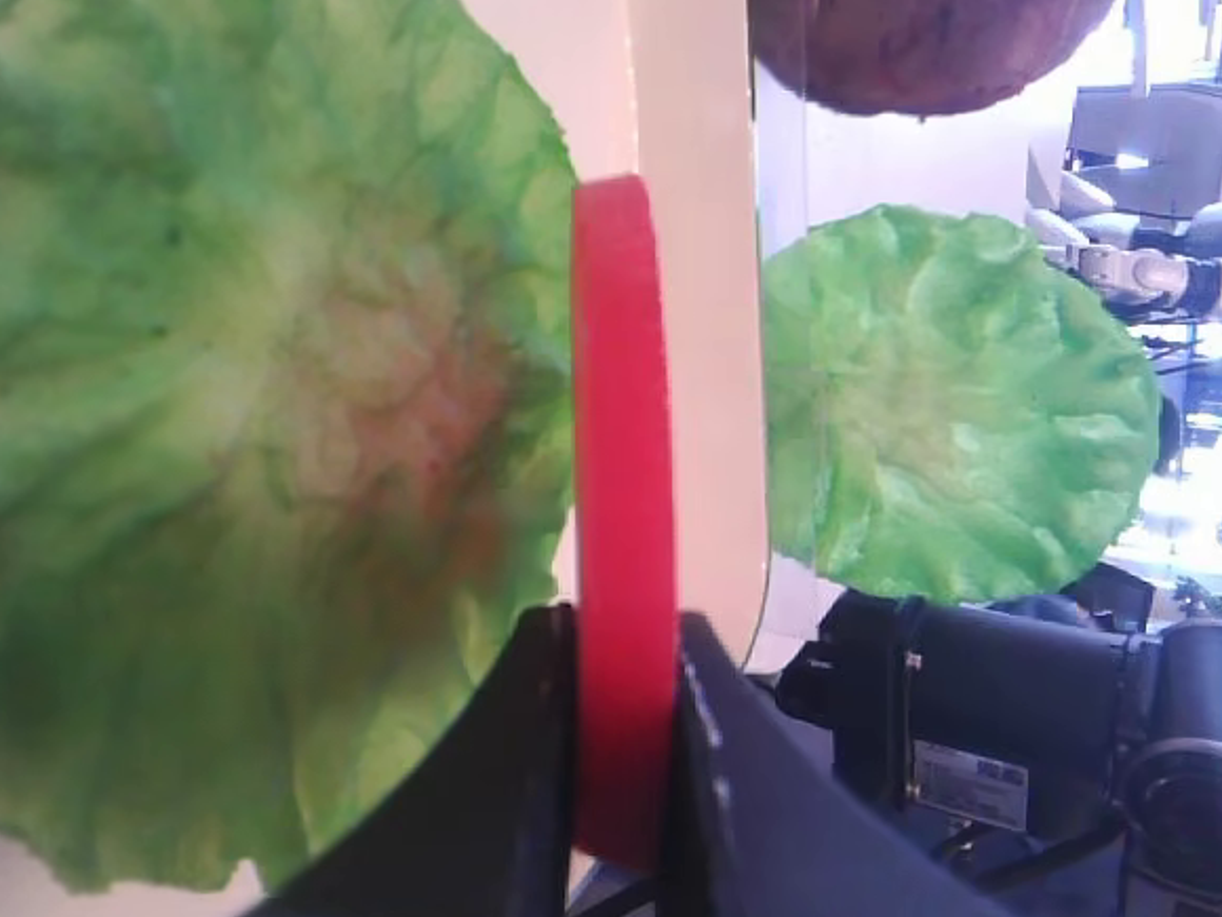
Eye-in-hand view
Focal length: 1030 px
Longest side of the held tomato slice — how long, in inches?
2.8 inches
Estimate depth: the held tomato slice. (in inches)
3.7 inches
